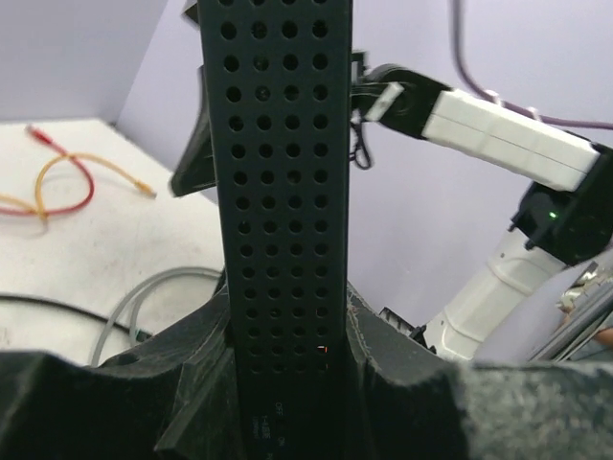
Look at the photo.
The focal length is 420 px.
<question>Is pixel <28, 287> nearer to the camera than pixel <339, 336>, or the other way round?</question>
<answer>pixel <339, 336></answer>
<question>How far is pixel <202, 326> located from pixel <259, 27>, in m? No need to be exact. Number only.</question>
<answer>0.06</answer>
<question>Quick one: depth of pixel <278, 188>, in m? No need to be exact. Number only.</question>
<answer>0.08</answer>
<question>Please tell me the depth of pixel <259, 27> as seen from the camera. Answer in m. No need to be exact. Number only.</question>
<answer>0.07</answer>
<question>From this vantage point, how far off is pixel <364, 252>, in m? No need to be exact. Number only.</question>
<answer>0.88</answer>
